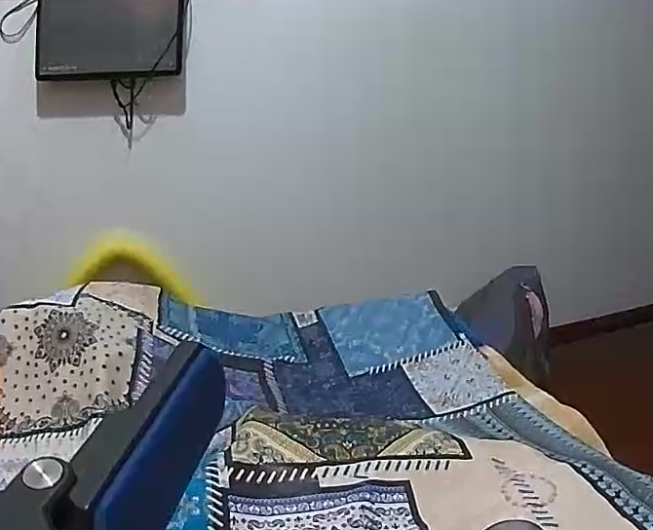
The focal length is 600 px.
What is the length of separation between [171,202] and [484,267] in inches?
39.08

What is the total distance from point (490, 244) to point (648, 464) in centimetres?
85.0

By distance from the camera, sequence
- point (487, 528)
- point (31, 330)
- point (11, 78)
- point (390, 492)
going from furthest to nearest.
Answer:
point (11, 78), point (31, 330), point (390, 492), point (487, 528)

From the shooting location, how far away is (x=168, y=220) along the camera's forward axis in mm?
1593

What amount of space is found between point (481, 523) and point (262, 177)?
1.270 m

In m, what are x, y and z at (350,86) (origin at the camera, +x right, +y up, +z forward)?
(0.058, 0.491, 1.608)

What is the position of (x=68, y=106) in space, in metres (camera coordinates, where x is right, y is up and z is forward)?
(-0.697, 0.384, 1.443)

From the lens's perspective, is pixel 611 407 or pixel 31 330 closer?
pixel 31 330

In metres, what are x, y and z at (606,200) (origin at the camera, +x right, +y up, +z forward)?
(0.985, 0.218, 1.946)

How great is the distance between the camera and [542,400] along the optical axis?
814 millimetres

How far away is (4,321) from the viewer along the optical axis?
783 mm

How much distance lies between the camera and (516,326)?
1.635 metres

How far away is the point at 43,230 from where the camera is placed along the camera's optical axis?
1514 mm

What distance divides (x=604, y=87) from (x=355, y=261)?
3.395 ft

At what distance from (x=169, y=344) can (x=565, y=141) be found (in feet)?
4.917

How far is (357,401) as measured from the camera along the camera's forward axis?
0.864m

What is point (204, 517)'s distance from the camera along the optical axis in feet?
1.560

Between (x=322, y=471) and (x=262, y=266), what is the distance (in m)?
1.177

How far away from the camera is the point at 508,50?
1.687 metres

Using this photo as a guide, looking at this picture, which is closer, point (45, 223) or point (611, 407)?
point (45, 223)

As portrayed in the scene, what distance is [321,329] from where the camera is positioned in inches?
40.79

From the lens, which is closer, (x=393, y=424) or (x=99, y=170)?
(x=393, y=424)

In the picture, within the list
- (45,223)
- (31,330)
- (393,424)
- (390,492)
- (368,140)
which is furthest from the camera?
(368,140)
